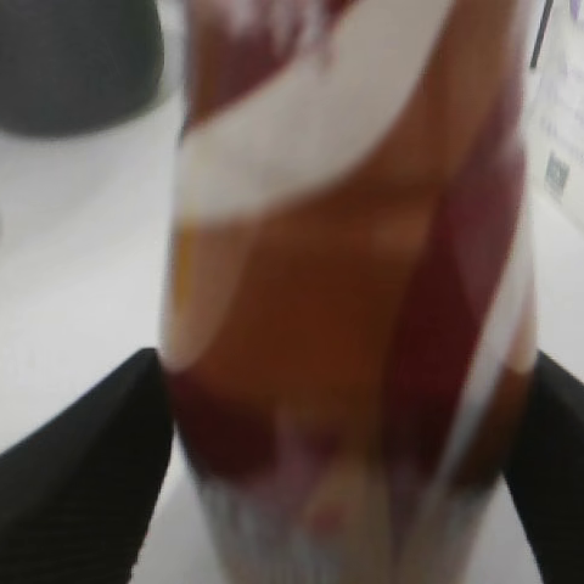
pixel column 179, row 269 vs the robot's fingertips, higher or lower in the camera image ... Higher
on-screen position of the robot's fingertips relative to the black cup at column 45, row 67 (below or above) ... Below
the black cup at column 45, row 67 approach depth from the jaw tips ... 138 millimetres
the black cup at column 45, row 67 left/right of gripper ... Left
